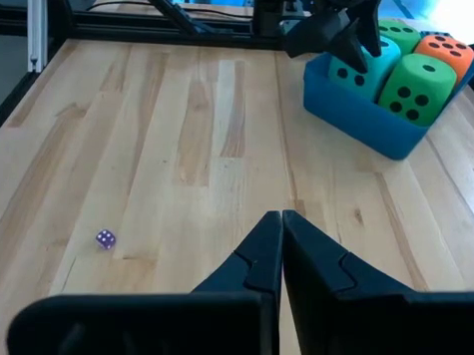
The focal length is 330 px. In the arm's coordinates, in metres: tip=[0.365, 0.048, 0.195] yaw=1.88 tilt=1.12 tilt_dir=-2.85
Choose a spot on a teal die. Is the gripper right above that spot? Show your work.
Teal die: at (365, 84)
Going straight down, the gripper lands: below the image
Error right in the image ≈ 0.150 m
Error up in the image ≈ 0.354 m
Image right, in the arm's axes = (cos(yaw), sin(yaw)) = (cos(1.88), sin(1.88)) = (-0.304, 0.953)
Image up, in the arm's axes = (-sin(yaw), cos(yaw)) = (-0.953, -0.304)
Move = error right × image right + error up × image up = 0.150 × (-0.304, 0.953) + 0.354 × (-0.953, -0.304) = (-0.383, 0.035) m
New position = tip + move = (0.365, 0.048) + (-0.383, 0.035) = (-0.018, 0.083) m
Length of the move = √((-0.383)² + 0.035²) = 0.385 m
Lined up (within 0.02 m)? 0.385 ≥ 0.02, so no
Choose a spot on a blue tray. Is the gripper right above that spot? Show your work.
Blue tray: at (354, 115)
Going straight down, the gripper lands: below the image
Error right in the image ≈ 0.125 m
Error up in the image ≈ 0.295 m
Image right, in the arm's axes = (cos(yaw), sin(yaw)) = (cos(1.88), sin(1.88)) = (-0.304, 0.953)
Image up, in the arm's axes = (-sin(yaw), cos(yaw)) = (-0.953, -0.304)
Move = error right × image right + error up × image up = 0.125 × (-0.304, 0.953) + 0.295 × (-0.953, -0.304) = (-0.319, 0.029) m
New position = tip + move = (0.365, 0.048) + (-0.319, 0.029) = (0.046, 0.077) m
Length of the move = √((-0.319)² + 0.029²) = 0.320 m
Lined up (within 0.02 m)? 0.320 ≥ 0.02, so no
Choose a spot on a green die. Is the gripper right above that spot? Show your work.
Green die: at (419, 86)
Going straight down, the gripper lands: below the image
Error right in the image ≈ 0.207 m
Error up in the image ≈ 0.316 m
Image right, in the arm's axes = (cos(yaw), sin(yaw)) = (cos(1.88), sin(1.88)) = (-0.304, 0.953)
Image up, in the arm's axes = (-sin(yaw), cos(yaw)) = (-0.953, -0.304)
Move = error right × image right + error up × image up = 0.207 × (-0.304, 0.953) + 0.316 × (-0.953, -0.304) = (-0.364, 0.101) m
New position = tip + move = (0.365, 0.048) + (-0.364, 0.101) = (0.001, 0.149) m
Length of the move = √((-0.364)² + 0.101²) = 0.378 m
Lined up (within 0.02 m)? 0.378 ≥ 0.02, so no
